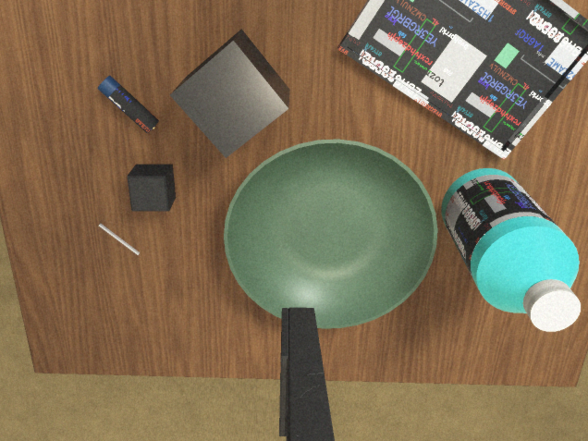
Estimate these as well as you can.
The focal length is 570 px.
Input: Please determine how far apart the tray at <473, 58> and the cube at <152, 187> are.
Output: 0.267 m
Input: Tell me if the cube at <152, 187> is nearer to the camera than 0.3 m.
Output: No
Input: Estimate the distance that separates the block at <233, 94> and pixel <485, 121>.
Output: 0.204 m
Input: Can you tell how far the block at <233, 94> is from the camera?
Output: 0.389 m
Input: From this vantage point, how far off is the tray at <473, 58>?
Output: 0.431 m
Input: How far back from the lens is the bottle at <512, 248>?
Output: 0.371 m
